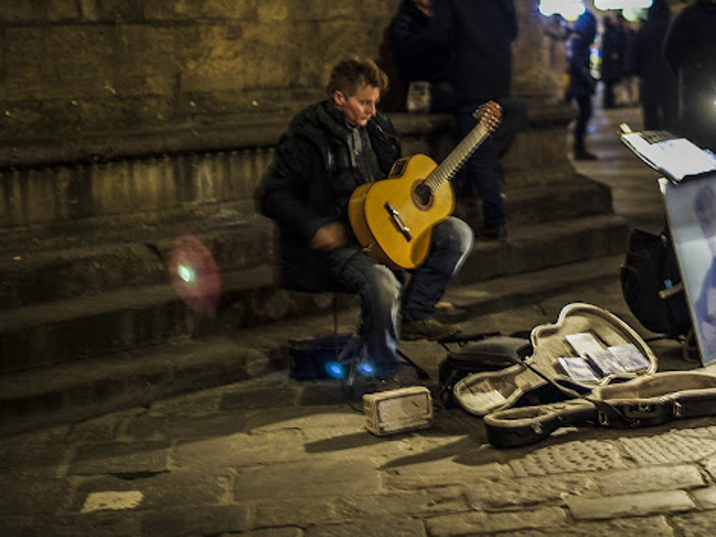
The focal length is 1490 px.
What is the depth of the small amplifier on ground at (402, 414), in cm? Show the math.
Endpoints: (364, 416), (433, 405)
Actual size ≈ 27.0 cm
Size in pixels = √((433 − 364)² + (416 − 405)²) = 70 px
Distance from the camera = focal length × actual size / size in pixels = 1490 × 27.0 / 70 = 574.7 cm
